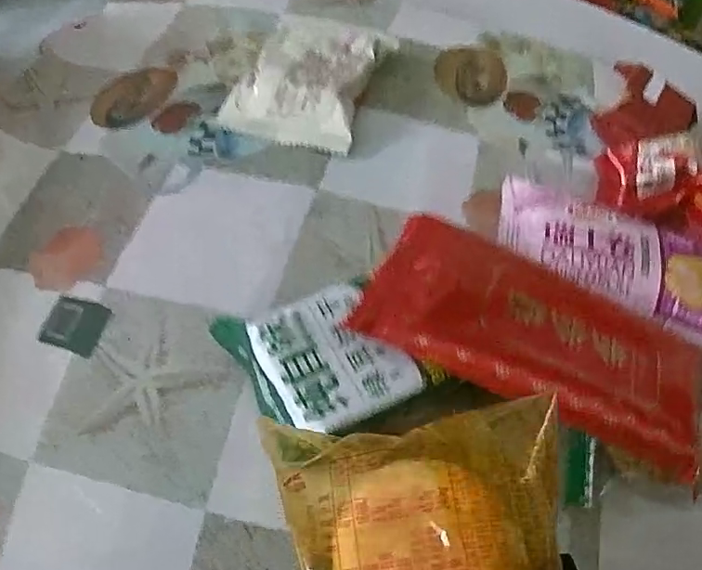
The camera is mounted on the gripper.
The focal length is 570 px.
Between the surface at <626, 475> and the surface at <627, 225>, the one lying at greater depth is the surface at <627, 225>.
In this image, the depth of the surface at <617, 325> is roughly 16.9 centimeters.
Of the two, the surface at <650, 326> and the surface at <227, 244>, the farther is the surface at <227, 244>.
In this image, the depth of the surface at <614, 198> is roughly 22.4 centimeters.
